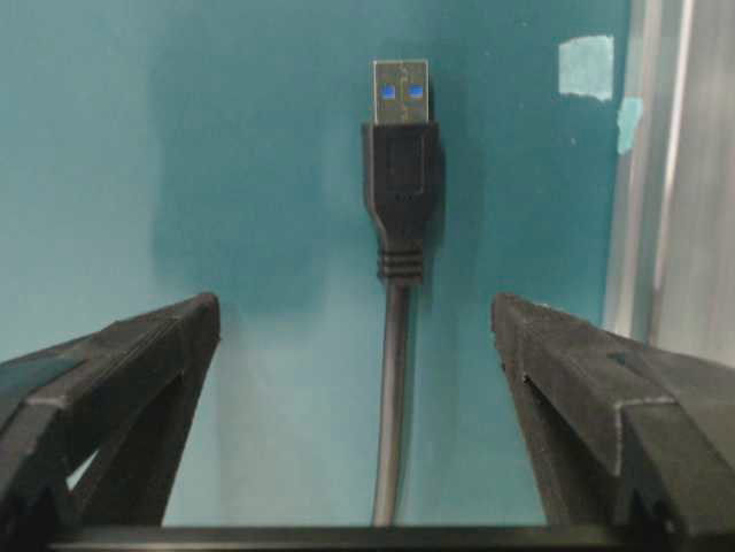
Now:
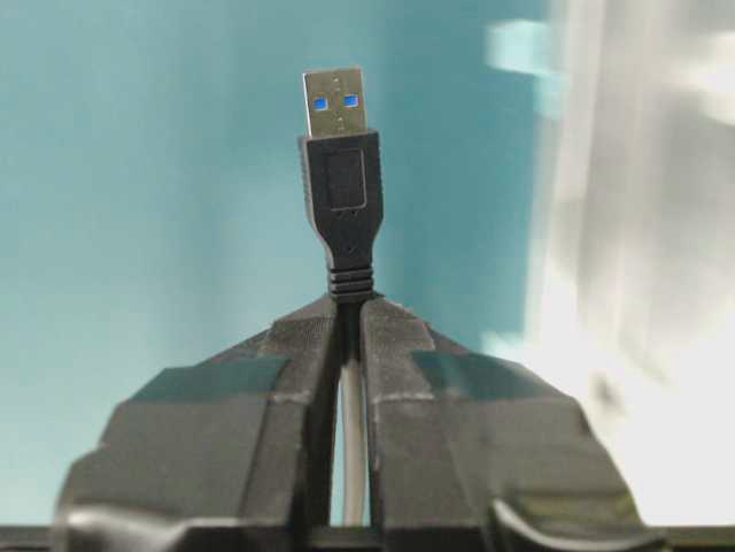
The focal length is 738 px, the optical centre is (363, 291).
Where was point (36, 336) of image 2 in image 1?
out of view
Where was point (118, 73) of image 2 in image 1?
[91, 97]
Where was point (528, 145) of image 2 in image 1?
[606, 195]
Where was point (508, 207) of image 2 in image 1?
[576, 270]
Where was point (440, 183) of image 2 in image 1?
[492, 239]
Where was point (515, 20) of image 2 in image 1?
[597, 38]
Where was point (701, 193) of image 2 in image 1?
out of view
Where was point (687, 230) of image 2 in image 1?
out of view
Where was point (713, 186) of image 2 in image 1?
out of view
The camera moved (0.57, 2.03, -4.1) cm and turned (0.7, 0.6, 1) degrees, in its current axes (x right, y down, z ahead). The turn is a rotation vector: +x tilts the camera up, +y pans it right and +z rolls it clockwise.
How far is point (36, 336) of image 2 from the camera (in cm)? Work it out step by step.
In image 1: out of view, so can't triangulate
Depth by eye: about 22.1 cm
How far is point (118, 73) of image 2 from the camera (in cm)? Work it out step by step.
In image 1: (91, 97)
Lens distortion: small
Without the rotation = (91, 97) rotated by (-0.7, -0.6, -1) degrees = (80, 111)
Disparity in x = 80 - 118 = -38 px
Pixels from centre = 80 - 363 = -283 px
Depth = (focal length * move right - pixels from centre * move ahead) / disparity = (738 * 0.57 - (-283) * (-4.1)) / (-38) = (420.66 - 1160.3) / (-38) = -739.64 / (-38) = 19.5 cm
